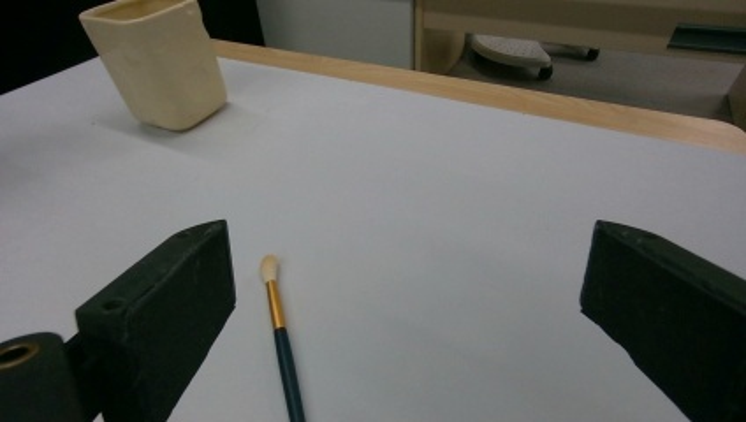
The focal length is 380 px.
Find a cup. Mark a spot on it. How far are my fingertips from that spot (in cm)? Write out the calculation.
Where the fingertips would meet: pixel (402, 233), depth ≈ 11.2 cm
Cup: pixel (148, 37), depth ≈ 32.1 cm
Forward = object depth - fingertip depth = 32.1 - 11.2 = 20.9 cm
Right of the fingertips ≈ -19.8 cm
Down from the fingertips ≈ -15.3 cm
Total distance = √(forward² + right² + down²) = √(20.9² + (-19.8)² + (-15.3)²) = 32.6 cm
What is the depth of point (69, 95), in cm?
47.2
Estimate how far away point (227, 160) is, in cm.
34.5
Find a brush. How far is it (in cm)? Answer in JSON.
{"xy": [270, 264], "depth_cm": 24.3}
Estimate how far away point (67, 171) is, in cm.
34.8
